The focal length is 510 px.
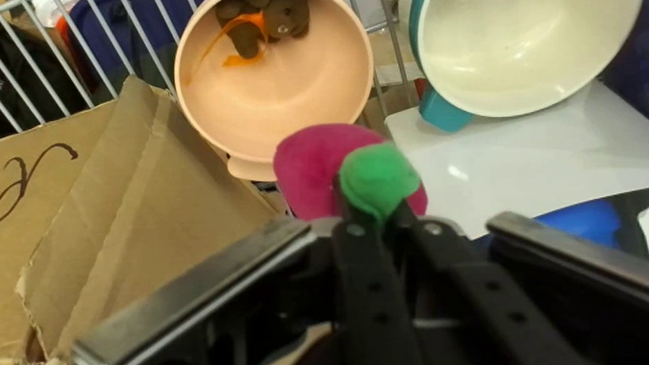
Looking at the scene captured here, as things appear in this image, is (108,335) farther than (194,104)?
No

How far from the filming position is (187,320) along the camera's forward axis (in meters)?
0.093

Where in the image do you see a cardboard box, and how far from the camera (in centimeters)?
(135,227), 25.7 centimeters

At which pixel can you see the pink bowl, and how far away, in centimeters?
[288, 95], 35.3 centimeters

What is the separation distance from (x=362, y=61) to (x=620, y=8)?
15.0 centimetres

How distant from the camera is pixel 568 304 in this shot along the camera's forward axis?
0.115 m

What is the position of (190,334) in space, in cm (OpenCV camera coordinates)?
(-2.4, 2.7, 9.1)

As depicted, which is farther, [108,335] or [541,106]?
[541,106]

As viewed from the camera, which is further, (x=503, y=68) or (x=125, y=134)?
(x=503, y=68)

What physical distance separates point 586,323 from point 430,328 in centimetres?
3.7

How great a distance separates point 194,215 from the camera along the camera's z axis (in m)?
0.310

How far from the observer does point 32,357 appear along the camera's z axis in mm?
187

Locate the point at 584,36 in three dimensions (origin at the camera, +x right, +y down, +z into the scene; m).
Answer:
(0.160, -0.090, 0.324)

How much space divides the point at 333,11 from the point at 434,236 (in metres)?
0.204

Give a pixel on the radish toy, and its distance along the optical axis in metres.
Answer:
(325, 169), 0.178 metres

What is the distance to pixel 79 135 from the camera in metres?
0.313

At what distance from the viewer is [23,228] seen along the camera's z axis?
246mm

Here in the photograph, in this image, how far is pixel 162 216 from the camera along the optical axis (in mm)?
281

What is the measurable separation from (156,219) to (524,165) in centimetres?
21.4

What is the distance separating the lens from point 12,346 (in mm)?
184

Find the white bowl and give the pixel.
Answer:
(531, 6)
